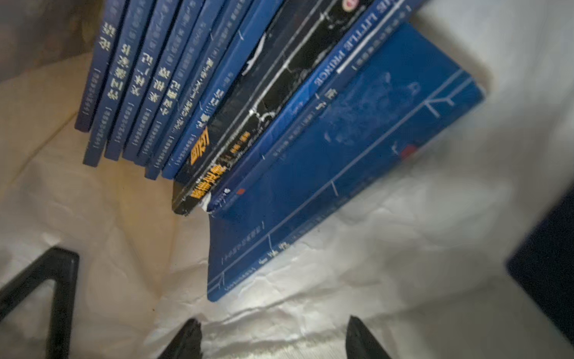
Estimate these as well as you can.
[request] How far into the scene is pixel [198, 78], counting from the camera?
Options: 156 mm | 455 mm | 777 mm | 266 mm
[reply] 156 mm
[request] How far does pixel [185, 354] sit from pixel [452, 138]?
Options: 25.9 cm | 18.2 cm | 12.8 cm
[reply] 12.8 cm
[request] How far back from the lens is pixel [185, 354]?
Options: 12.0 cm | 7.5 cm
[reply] 7.5 cm
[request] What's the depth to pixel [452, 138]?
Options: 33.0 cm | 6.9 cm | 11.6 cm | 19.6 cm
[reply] 11.6 cm
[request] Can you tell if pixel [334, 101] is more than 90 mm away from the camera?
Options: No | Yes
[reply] Yes
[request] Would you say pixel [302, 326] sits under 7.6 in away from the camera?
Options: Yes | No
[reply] Yes
